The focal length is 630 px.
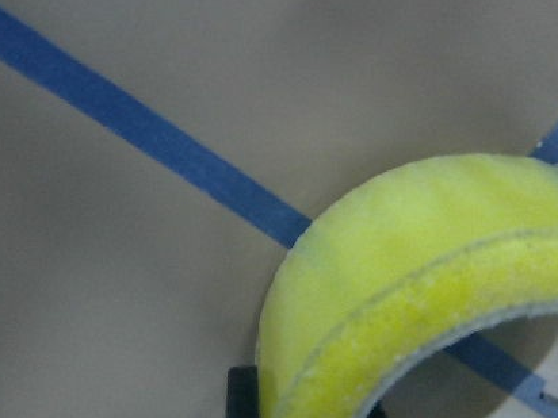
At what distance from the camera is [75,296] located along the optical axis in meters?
0.172

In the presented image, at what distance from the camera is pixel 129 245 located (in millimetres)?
170

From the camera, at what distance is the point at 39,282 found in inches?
6.66

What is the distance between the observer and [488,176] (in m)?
0.136

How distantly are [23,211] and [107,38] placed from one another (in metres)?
0.051

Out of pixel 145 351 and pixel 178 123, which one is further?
pixel 145 351

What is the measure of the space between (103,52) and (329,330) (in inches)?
3.45

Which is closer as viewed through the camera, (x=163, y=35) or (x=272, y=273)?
(x=163, y=35)

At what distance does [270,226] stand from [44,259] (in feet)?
0.203

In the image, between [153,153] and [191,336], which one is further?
[191,336]

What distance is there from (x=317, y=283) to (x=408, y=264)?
0.98 inches

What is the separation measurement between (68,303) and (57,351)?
0.015 m

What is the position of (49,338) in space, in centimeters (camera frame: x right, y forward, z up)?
(-6.5, 17.5, -3.7)

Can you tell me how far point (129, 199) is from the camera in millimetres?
166

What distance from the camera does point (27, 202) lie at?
0.528ft

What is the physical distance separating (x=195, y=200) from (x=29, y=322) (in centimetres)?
5.8

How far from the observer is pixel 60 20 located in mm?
147

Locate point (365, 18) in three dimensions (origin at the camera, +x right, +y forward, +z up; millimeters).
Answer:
(22, 160, 49)

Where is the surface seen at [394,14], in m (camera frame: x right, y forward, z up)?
(0.030, 0.161, 0.050)

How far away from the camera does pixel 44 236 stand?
0.165 meters

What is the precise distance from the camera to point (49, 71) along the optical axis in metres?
0.151
